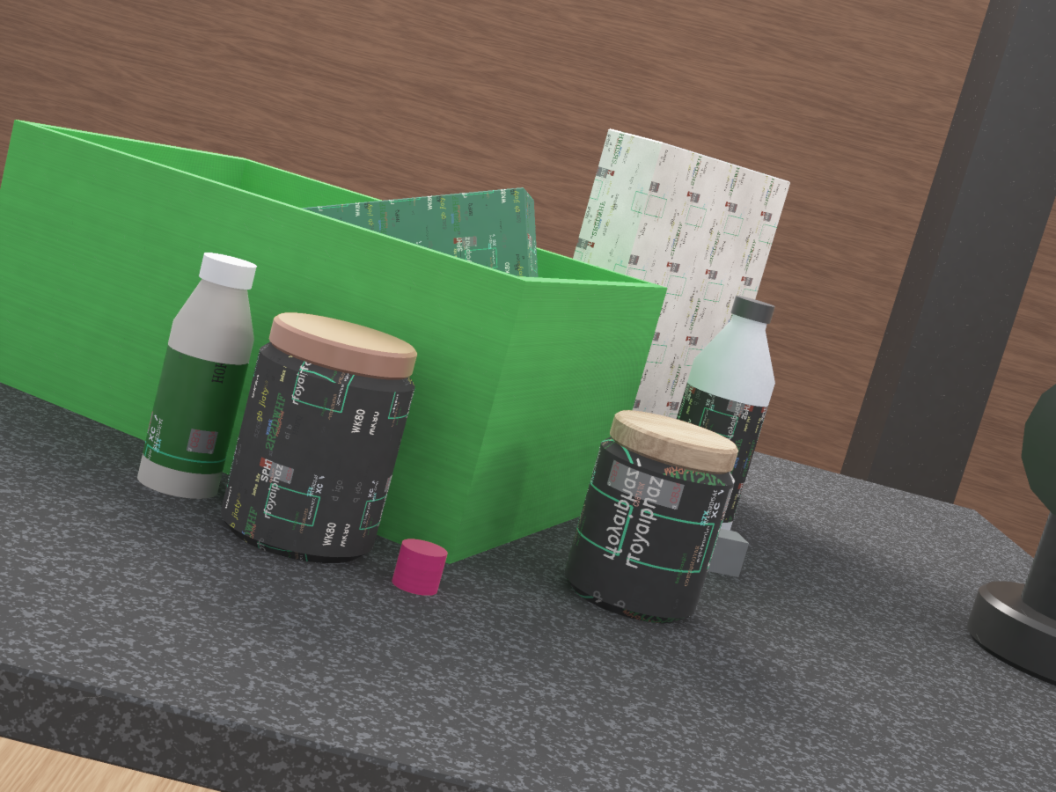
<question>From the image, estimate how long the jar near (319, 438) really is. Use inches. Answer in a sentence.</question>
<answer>The actual length of the jar near (319, 438) is close to 5.3 in.</answer>
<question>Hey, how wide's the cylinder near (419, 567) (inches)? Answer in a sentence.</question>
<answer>The real-world width of the cylinder near (419, 567) is close to 1.0 in.</answer>
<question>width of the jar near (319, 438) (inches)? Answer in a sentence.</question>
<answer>For the jar near (319, 438), the width is 3.3 in.</answer>
